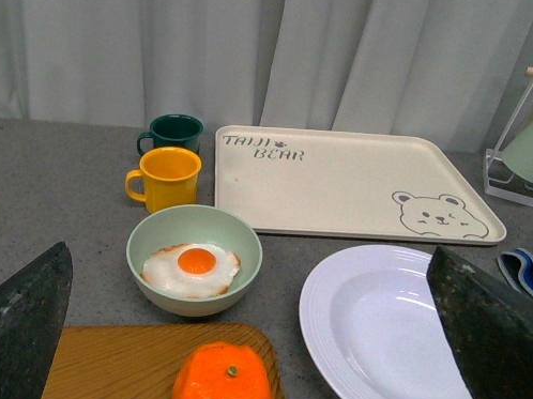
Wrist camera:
* **the plate at column 370, row 324 left/right of gripper:** right
* **required end effector move to reach the orange at column 221, row 393:** left 0.1cm; down 20.1cm; forward 9.8cm
* **the plate at column 370, row 324 camera distance:** 41.9cm
* **Wrist camera up/down from the gripper's centerline toward the plate at column 370, row 324:** down
